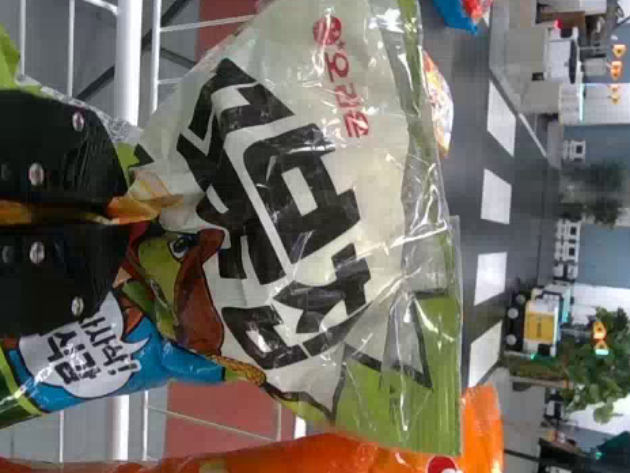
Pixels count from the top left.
more distant: the surface at [288, 224] or the surface at [484, 195] - The surface at [484, 195].
the surface at [508, 110] depth value - 6.3 meters.
depth at the surface at [501, 106] - 5.9 meters.
nearer of the green-and-white bag at [303, 173] and the surface at [478, 158] - The green-and-white bag at [303, 173].
the surface at [508, 110] distance from the green-and-white bag at [303, 173] - 6.7 meters.
larger camera distance the surface at [23, 302] or the surface at [46, 369] - The surface at [46, 369].
3D dist the surface at [23, 302] to the surface at [501, 106] - 6.3 meters.
Euclidean distance the surface at [46, 369] to the surface at [484, 195] - 5.7 meters.
